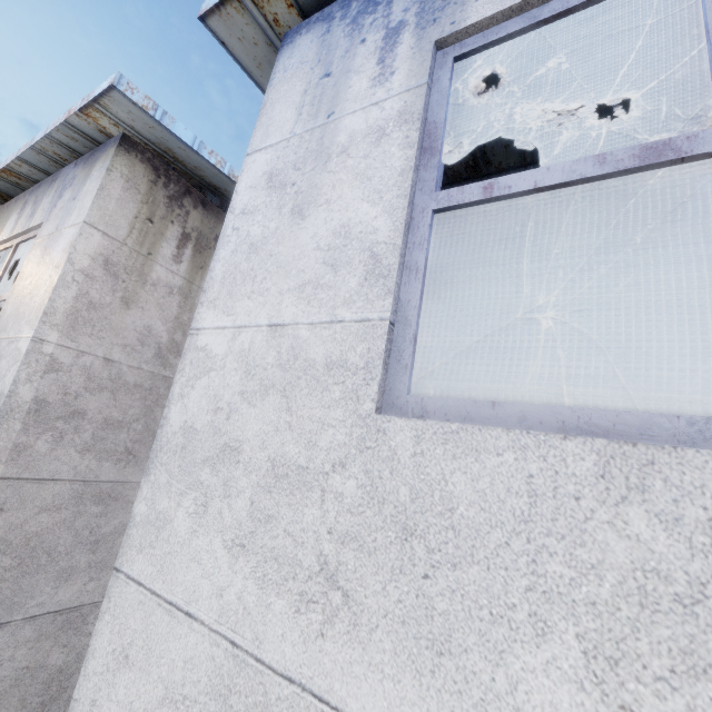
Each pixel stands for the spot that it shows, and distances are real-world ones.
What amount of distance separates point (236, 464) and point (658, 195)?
5513 millimetres

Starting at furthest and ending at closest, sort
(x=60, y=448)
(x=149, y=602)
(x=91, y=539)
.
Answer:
(x=91, y=539)
(x=60, y=448)
(x=149, y=602)

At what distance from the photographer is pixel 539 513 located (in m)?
1.06

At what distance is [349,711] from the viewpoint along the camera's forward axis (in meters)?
1.13

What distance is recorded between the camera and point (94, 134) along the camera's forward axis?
443 cm

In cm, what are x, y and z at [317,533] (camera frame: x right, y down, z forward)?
(-15, 69, 138)

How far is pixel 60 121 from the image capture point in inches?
170

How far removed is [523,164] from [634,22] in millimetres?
1479

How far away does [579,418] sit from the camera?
113 centimetres

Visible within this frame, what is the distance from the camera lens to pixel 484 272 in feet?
22.4

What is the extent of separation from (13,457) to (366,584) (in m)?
4.09

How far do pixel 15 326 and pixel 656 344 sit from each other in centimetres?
1240

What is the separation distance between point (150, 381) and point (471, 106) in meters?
4.81

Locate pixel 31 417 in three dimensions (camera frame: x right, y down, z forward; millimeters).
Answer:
(-3290, 626, 3611)

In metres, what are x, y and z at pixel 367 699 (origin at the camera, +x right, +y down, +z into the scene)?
(0.04, 1.08, 1.12)

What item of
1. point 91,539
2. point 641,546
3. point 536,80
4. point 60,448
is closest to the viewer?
point 641,546

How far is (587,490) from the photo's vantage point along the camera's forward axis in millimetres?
1017

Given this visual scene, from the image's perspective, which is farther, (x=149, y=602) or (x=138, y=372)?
(x=138, y=372)

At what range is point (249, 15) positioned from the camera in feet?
9.43

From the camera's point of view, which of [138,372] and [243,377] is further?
[138,372]

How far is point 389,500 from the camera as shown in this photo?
4.22ft

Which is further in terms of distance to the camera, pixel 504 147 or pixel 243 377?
pixel 504 147

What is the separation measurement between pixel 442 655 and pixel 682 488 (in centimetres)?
82
